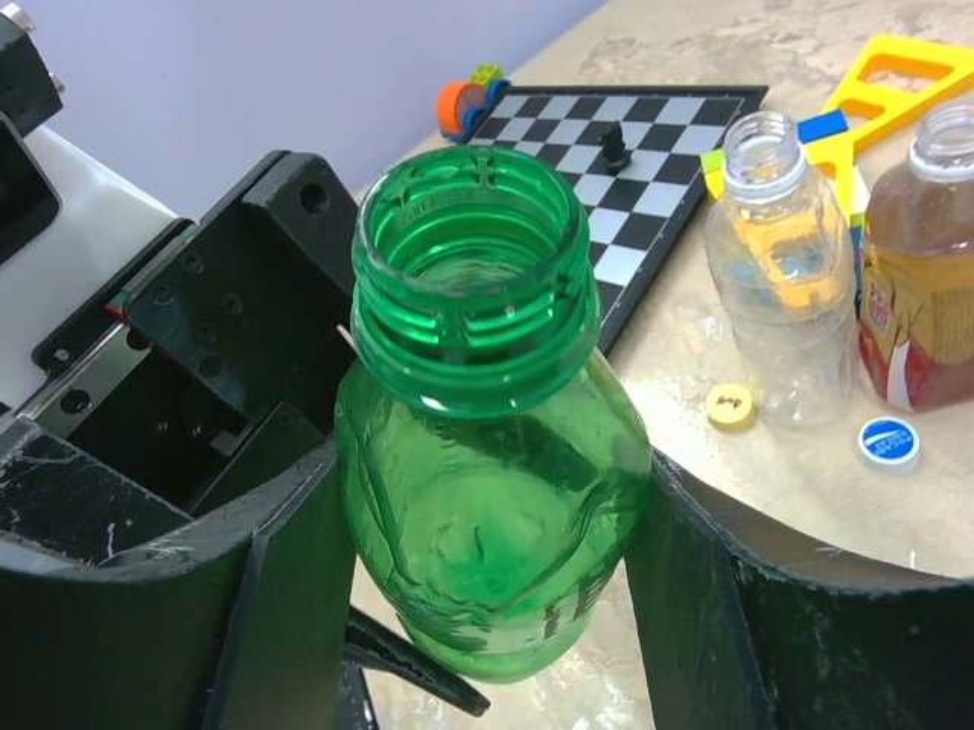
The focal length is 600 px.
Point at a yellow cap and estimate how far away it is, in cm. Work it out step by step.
Location: (728, 402)
Edge pixels: (730, 384), (730, 431)
Size in pixels = 431 − 384 = 47 px
Physical size ≈ 3.2 cm
Distance = focal length × physical size / size in pixels = 600 × 3.2 / 47 = 40.9 cm
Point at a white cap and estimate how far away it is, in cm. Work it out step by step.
Location: (888, 440)
Edge pixels: (888, 417), (888, 473)
Size in pixels = 473 − 417 = 56 px
Physical size ≈ 3.2 cm
Distance = focal length × physical size / size in pixels = 600 × 3.2 / 56 = 34.3 cm
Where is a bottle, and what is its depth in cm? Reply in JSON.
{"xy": [492, 440], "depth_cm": 10.0}
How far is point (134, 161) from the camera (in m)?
0.695
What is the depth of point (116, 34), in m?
0.615
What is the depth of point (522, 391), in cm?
9.1
